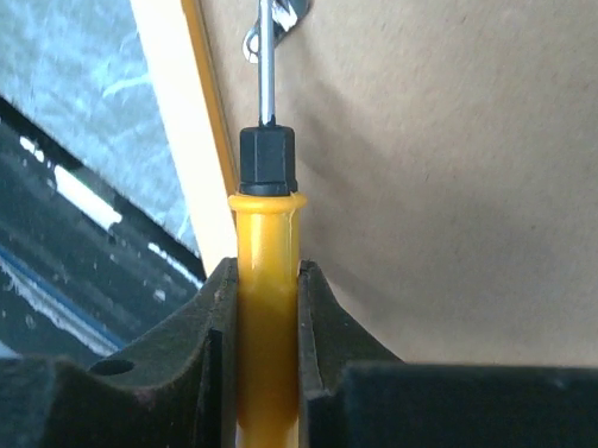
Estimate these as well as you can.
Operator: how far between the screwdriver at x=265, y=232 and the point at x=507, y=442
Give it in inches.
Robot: roughly 3.6 in
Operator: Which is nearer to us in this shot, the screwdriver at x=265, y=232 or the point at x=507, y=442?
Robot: the point at x=507, y=442
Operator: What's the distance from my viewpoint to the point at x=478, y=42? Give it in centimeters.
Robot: roughly 12.9 cm
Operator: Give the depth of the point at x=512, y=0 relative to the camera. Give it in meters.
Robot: roughly 0.121 m
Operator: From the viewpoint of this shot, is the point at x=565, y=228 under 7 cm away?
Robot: no
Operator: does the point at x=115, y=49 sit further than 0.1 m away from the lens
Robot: yes
